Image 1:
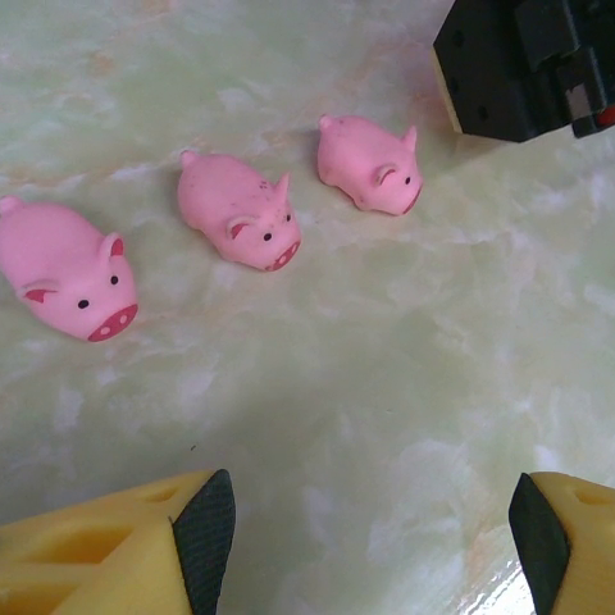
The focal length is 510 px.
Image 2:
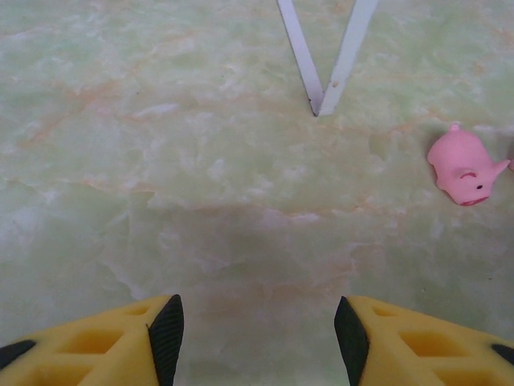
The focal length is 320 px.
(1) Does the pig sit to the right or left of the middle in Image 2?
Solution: Right
